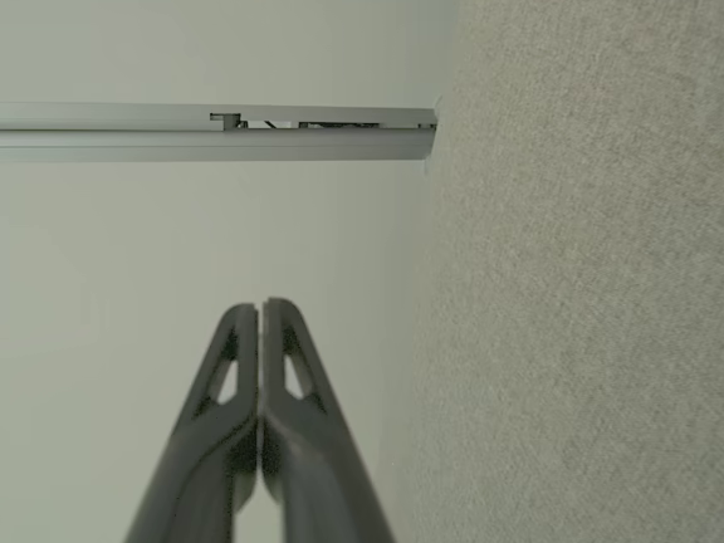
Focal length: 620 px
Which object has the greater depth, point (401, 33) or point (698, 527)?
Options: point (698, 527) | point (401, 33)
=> point (401, 33)
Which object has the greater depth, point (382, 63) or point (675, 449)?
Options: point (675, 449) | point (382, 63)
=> point (382, 63)
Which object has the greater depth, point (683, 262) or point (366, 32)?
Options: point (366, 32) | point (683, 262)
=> point (366, 32)
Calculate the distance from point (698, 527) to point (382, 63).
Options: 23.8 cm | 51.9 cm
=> 51.9 cm
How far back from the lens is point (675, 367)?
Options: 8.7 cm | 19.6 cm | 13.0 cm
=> 19.6 cm
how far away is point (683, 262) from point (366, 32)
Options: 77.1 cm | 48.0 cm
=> 48.0 cm
